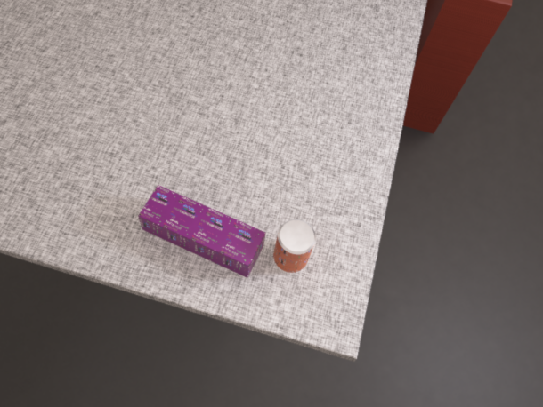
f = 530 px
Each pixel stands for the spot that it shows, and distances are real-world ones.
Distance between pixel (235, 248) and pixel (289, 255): 10.9 cm
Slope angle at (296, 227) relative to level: 0°
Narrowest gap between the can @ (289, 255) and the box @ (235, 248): 2.4 cm
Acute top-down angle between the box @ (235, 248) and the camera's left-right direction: 24°
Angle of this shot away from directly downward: 28°
